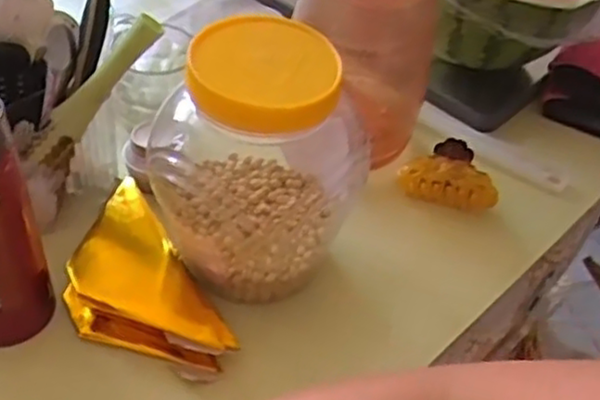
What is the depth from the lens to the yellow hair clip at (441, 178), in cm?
62.6
